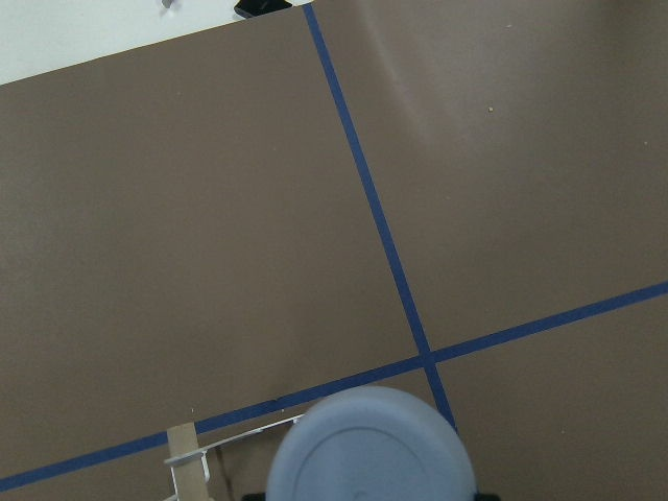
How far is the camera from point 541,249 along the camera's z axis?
1.424ft

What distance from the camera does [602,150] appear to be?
0.459 m

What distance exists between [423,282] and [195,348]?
20.9 centimetres

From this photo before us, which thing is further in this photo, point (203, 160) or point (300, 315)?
point (203, 160)

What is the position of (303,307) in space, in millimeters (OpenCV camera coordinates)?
(-27, 49, 430)

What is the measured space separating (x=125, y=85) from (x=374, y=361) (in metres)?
0.381

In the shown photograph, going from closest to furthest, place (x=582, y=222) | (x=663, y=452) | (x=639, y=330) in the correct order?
(x=663, y=452), (x=639, y=330), (x=582, y=222)

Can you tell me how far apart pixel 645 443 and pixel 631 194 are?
0.216 m

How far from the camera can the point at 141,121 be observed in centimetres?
49.4

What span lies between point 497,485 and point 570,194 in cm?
26.2

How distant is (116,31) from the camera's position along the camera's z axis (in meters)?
0.647

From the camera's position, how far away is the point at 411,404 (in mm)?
166

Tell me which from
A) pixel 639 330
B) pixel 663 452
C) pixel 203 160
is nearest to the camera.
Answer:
pixel 663 452

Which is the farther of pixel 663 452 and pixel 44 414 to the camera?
pixel 44 414

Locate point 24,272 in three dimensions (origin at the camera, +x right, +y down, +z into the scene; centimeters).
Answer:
(-29.0, 1.9, 45.3)

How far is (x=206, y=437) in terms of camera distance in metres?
0.402

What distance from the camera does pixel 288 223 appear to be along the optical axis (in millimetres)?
453

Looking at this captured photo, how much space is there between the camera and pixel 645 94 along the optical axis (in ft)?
1.555

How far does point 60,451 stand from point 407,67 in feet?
1.569

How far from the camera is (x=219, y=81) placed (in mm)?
502

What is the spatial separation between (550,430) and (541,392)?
3.0 centimetres

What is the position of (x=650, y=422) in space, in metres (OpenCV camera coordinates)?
(0.255, 0.137, 0.388)
